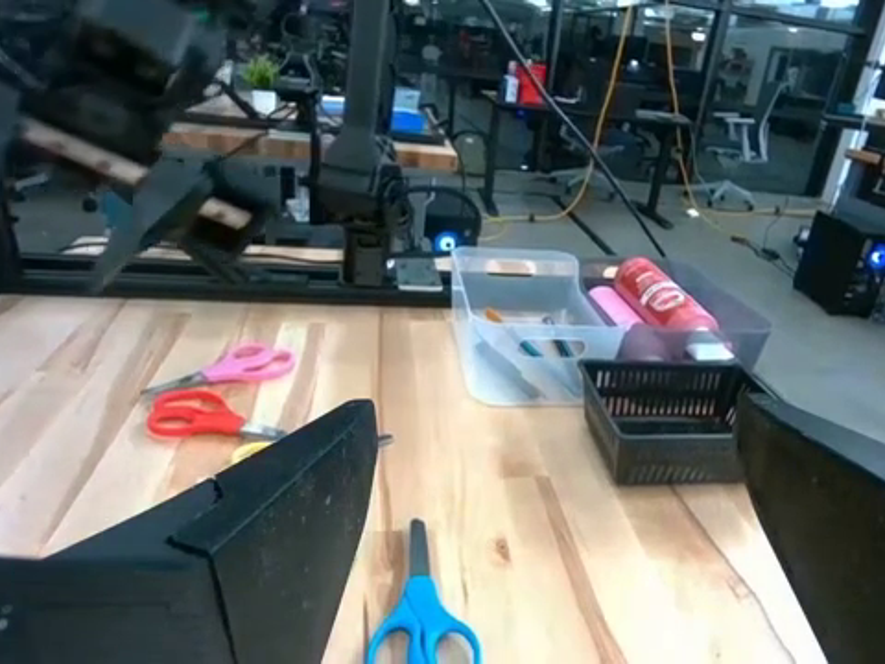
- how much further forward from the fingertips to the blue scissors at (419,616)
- About 14.4 centimeters along the axis.
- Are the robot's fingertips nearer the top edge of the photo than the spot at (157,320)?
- No.
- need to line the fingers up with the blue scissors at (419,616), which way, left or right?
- Pretty sure it's left.
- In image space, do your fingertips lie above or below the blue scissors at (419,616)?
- In the picture, the fingertips are above the blue scissors at (419,616).
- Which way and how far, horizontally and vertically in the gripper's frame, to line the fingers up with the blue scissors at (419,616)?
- Move the gripper 6.1 centimeters to the left and 19.7 centimeters down.
